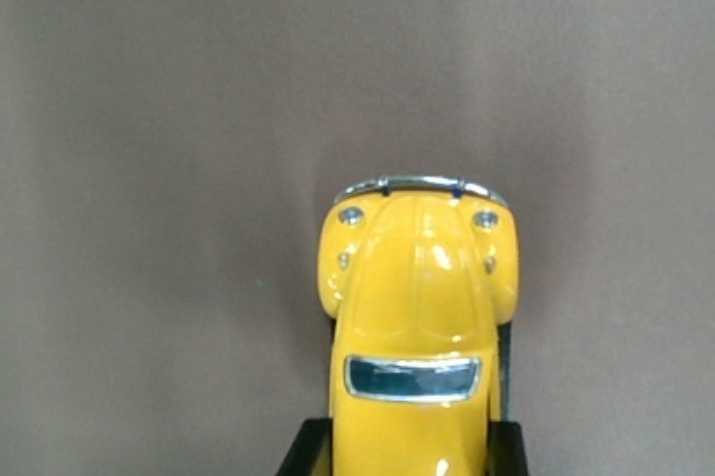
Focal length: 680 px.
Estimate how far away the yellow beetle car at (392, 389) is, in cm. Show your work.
Physical span ≈ 3.9 cm
Edge pixels: (328, 389), (505, 389)
Span in pixels = 505 - 328 = 177 px
Depth = focal length · physical span / span in pixels = 680 · 3.9 / 177 = 15.0 cm
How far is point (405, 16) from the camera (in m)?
0.16
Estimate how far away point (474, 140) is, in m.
0.17
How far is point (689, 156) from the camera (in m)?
0.17
